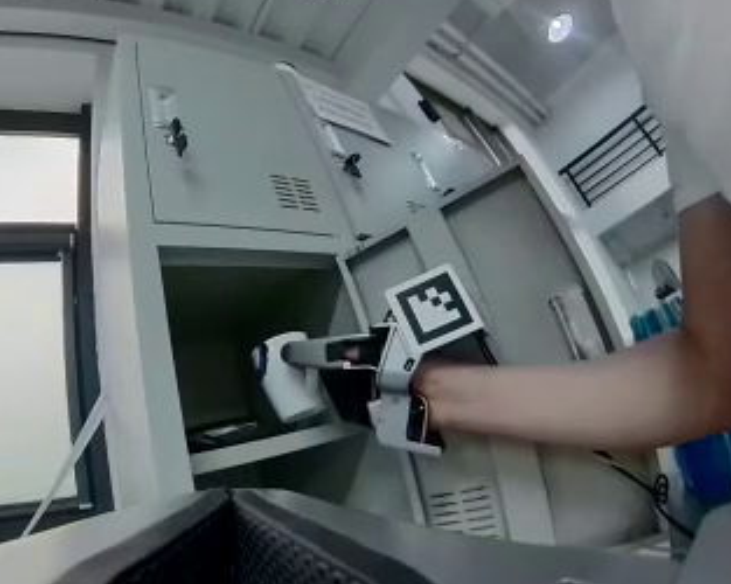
is the camera less than 73 cm away from the cup
Write 1 for yes and 0 for no. If something is missing from the image, reply absent.
=> 1
i need the depth for the spot at (40, 384)
(Unit: centimeters)
=> It's 62.7 cm away.
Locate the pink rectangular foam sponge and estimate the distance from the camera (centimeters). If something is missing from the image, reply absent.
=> absent
Is it the spot at (3, 370) or the spot at (43, 218) that's farther from the camera?
=> Farther: the spot at (43, 218)
